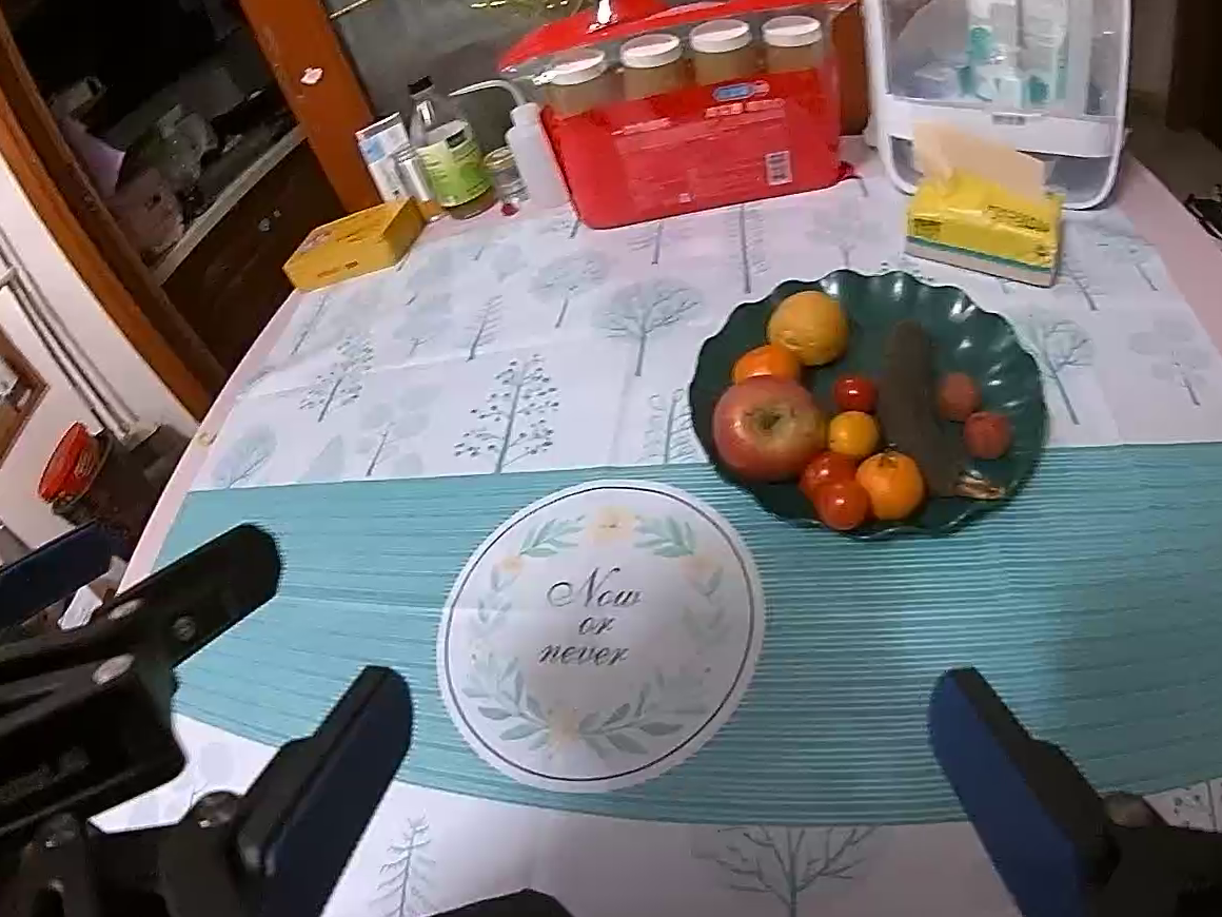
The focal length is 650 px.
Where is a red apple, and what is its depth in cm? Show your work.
Location: (770, 425)
Opposite edges: (712, 428), (825, 428)
Span in the image = 825 − 712 = 113 px
True span ≈ 6.6 cm
Distance = focal length × true span / span in the image = 650 × 6.6 / 113 = 38.0 cm
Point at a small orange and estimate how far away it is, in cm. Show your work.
Location: (892, 482)
Opposite edges: (878, 453), (907, 516)
Span in the image = √((907 − 878)² + (516 − 453)²) = 69 px
True span ≈ 3.8 cm
Distance = focal length × true span / span in the image = 650 × 3.8 / 69 = 35.8 cm
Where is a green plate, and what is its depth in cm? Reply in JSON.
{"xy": [974, 339], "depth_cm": 42.7}
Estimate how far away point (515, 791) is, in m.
0.324
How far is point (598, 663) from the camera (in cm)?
36.2
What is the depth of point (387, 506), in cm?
47.6
